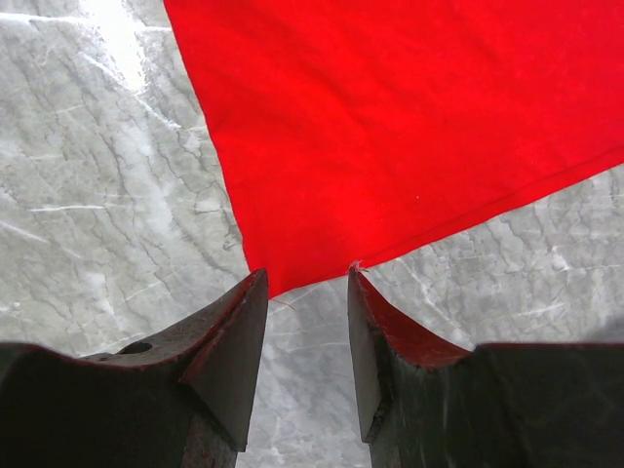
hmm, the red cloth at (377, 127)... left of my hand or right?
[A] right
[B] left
A
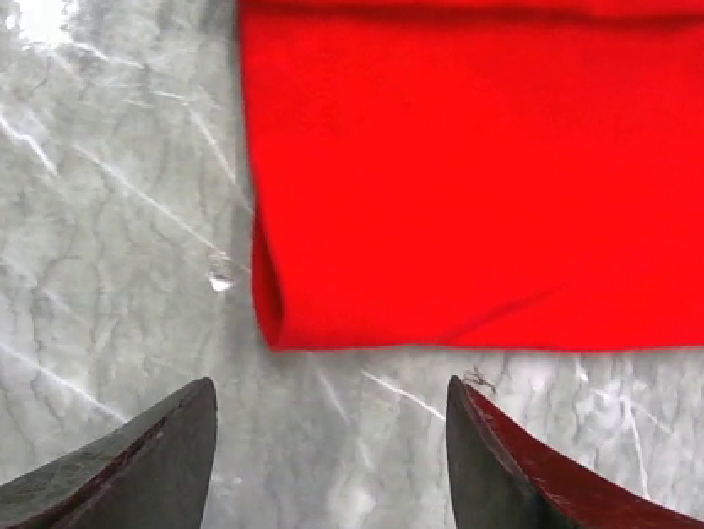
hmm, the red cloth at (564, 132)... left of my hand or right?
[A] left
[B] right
B
